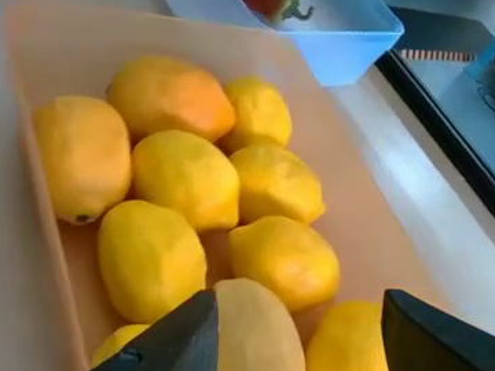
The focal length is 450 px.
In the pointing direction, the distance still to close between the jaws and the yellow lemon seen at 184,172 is 14.1 centimeters.
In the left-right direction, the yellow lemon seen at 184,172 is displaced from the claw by 5.0 centimeters to the left.
